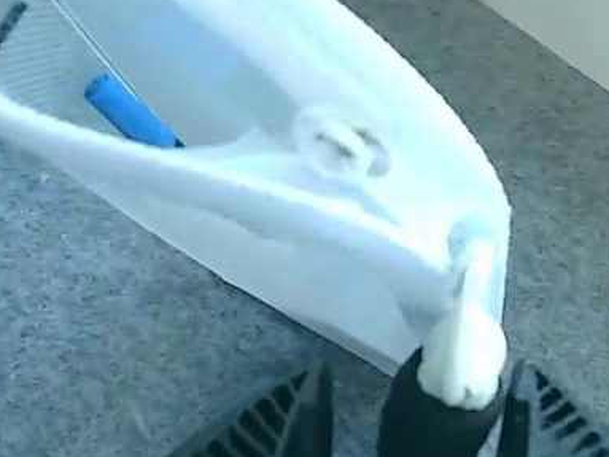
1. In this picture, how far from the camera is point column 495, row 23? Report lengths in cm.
~47.7 cm.
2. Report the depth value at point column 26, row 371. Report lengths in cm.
~27.0 cm.
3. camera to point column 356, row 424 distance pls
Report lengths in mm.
~265 mm.
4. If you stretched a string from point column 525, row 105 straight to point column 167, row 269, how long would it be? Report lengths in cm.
~23.6 cm.
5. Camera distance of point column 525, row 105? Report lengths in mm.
~419 mm.
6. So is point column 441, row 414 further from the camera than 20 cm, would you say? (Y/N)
N.
